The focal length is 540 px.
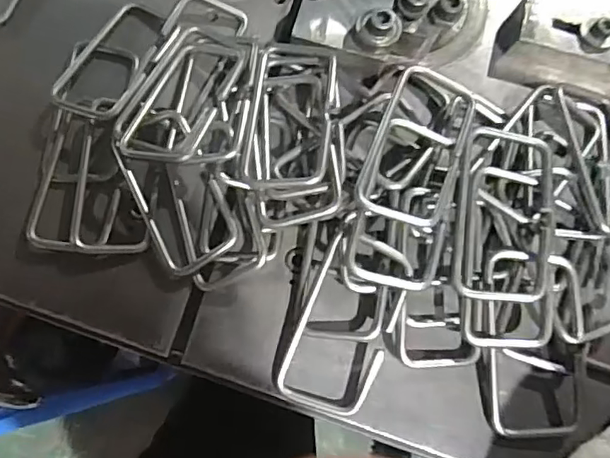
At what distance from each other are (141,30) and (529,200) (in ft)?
0.934

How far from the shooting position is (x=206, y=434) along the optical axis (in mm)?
586

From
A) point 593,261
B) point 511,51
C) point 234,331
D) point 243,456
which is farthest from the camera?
point 243,456

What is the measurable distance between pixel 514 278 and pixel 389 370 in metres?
0.094

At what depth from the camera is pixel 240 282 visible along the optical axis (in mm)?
339

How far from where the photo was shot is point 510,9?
16.44 inches

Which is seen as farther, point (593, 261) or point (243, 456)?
point (243, 456)

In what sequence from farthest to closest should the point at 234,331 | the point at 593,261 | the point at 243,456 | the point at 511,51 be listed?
1. the point at 243,456
2. the point at 511,51
3. the point at 593,261
4. the point at 234,331

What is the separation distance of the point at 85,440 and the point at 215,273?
915 mm

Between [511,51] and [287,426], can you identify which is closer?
[511,51]

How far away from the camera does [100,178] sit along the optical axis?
0.339 m

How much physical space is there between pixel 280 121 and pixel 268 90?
0.073 ft

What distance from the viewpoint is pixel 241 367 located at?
1.074ft

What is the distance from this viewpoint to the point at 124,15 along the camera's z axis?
1.212 ft

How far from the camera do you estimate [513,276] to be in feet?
1.159

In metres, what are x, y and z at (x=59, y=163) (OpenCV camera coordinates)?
(-0.163, -0.043, 0.333)

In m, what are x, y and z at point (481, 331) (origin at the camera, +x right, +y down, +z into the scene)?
(0.099, 0.059, 0.341)

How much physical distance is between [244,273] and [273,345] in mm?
47

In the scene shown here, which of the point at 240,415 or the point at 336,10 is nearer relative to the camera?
the point at 336,10

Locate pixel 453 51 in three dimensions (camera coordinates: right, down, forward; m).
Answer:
(0.103, -0.129, 0.405)

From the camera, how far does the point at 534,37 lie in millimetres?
392

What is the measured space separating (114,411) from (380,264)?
0.911 meters

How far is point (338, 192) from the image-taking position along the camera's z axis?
1.062 ft
